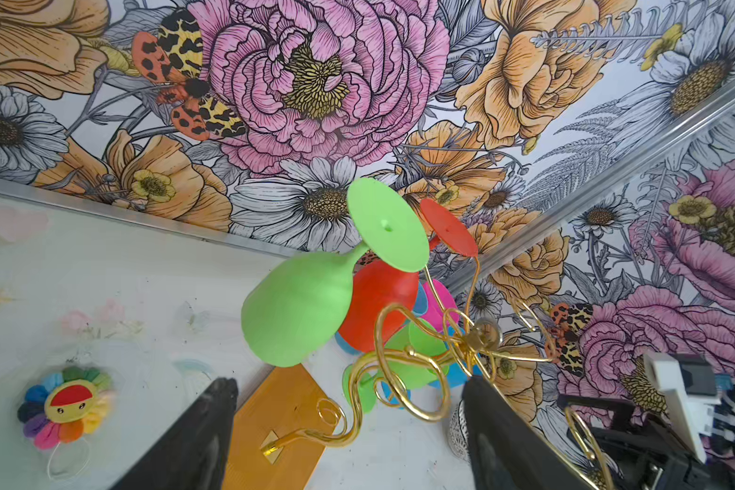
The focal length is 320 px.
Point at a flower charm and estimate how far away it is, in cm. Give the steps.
Pixel: (62, 411)
Edges: (54, 372), (79, 438)
Span in pixels = sqrt((79 - 54)^2 + (438 - 372)^2) = 71 px
Real span ≈ 6.7 cm
Distance from the camera = focal length * real span / span in pixels = 320 * 6.7 / 71 = 30.2 cm
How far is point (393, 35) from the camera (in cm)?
41.0
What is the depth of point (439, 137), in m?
0.554
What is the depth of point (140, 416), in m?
0.350
